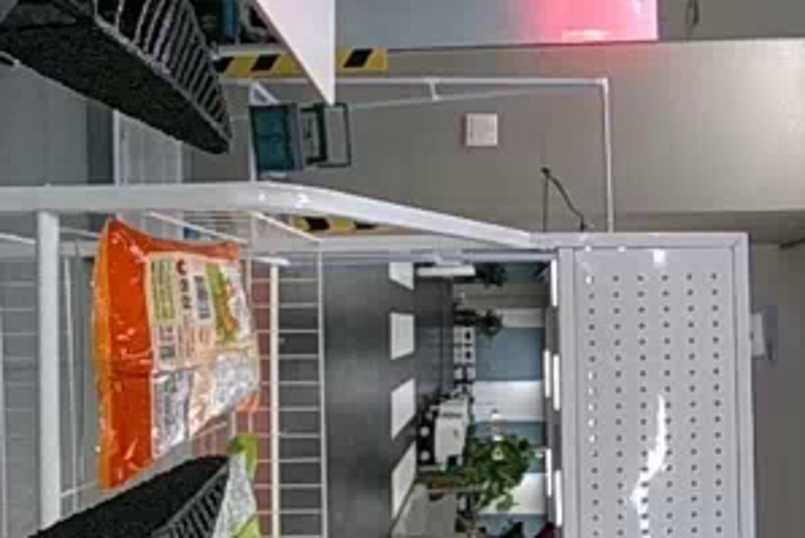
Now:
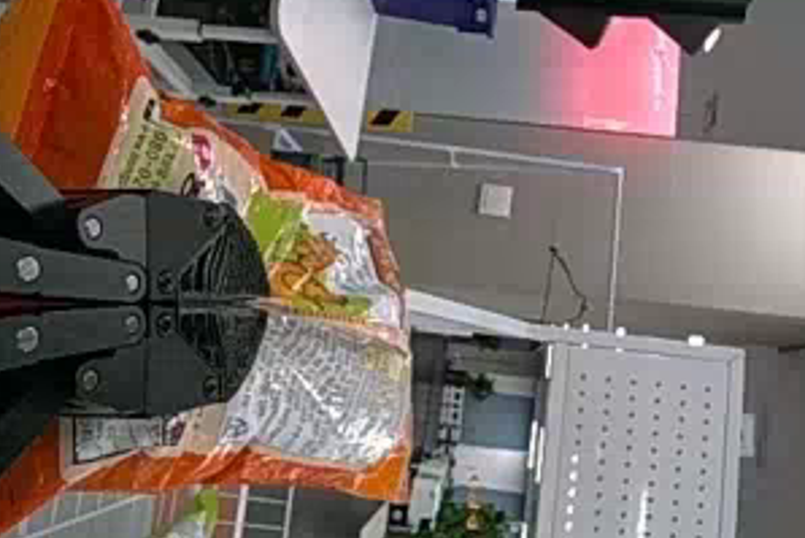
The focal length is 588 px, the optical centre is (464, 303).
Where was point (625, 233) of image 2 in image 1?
[616, 147]
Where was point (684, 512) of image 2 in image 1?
[702, 396]
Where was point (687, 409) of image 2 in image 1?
[695, 297]
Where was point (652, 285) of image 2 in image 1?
[648, 195]
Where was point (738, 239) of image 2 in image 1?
[731, 137]
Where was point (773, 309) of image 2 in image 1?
[772, 205]
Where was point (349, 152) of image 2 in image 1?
[328, 98]
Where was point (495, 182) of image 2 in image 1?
[479, 111]
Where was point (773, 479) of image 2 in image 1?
[785, 373]
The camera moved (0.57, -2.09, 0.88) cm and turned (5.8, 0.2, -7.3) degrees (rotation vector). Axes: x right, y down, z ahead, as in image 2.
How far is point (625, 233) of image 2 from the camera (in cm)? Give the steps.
In image 1: (616, 147)
Lens distortion: small
Corrected for the turn = (616, 147) rotated by (-5.8, -0.2, 7.3) degrees = (625, 229)
Disparity in y = 229 - 233 = -4 px, too small to triangulate
Depth: about 225.5 cm
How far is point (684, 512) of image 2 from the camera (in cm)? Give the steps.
In image 1: (702, 396)
Lens distortion: small
Corrected for the turn = (702, 396) rotated by (-5.8, -0.2, 7.3) degrees = (687, 488)
Disparity in y = 488 - 512 = -24 px
Pixels from centre = 488 - 303 = 185 px
Depth = (focal length * move down - pixels from centre * move ahead) / disparity = (588 * (-2.09) - 185 * 0.88) / (-24) = (-1228.92 - 162.8) / (-24) = -1391.72 / (-24) = 58.0 cm
